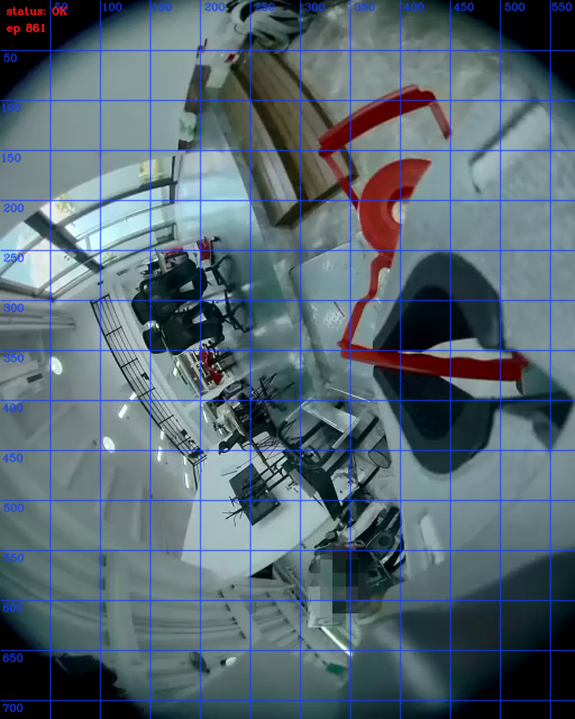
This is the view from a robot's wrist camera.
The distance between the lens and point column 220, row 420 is 11.6 feet.
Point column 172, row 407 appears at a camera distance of 17.6 feet.
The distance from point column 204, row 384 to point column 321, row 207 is 22.4 feet.
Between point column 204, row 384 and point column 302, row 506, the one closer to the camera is point column 302, row 506.
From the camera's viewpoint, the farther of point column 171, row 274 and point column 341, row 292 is point column 171, row 274.
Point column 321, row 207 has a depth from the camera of 2.9 feet.
